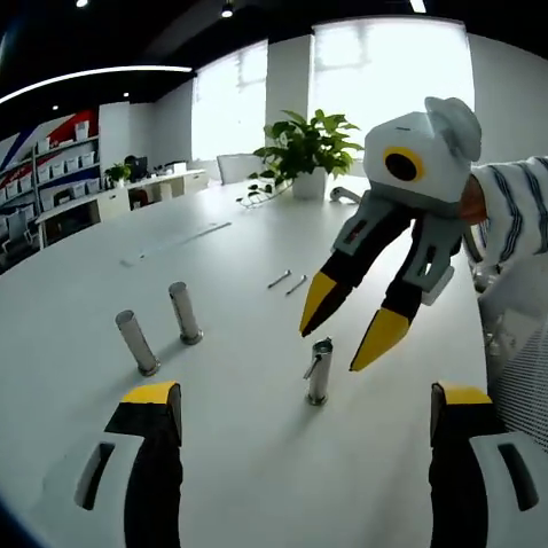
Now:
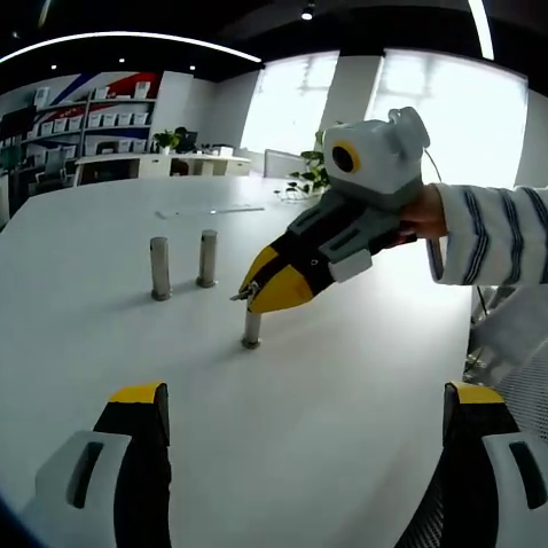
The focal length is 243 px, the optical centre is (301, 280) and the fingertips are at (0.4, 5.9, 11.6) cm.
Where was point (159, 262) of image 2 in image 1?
[132, 336]
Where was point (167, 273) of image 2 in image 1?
[146, 343]
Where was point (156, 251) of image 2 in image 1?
[126, 330]
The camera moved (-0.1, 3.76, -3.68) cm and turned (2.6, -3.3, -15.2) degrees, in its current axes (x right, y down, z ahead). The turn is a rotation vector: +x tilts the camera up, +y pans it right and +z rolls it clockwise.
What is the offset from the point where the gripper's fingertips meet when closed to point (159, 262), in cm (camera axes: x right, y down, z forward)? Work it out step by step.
In image 1: (132, 336)
Lens distortion: too large to triangulate
Depth by eye ≈ 21.1 cm
Right of the camera ≈ -14.1 cm
Down from the camera ≈ -1.8 cm
Offset = (right, down, depth) - fingertips = (-14.1, -1.8, 21.1) - (0.4, 5.9, 11.6) = (-14.5, -7.7, 9.5) cm
Is that point where the fingertips would close? no
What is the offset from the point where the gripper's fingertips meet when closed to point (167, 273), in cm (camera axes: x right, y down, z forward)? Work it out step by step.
In image 1: (146, 343)
Lens distortion: too large to triangulate
Depth by eye ≈ 22.6 cm
Right of the camera ≈ -14.0 cm
Down from the camera ≈ -0.7 cm
Offset = (right, down, depth) - fingertips = (-14.0, -0.7, 22.6) - (0.4, 5.9, 11.6) = (-14.4, -6.6, 11.0) cm
Is that point where the fingertips would close? no
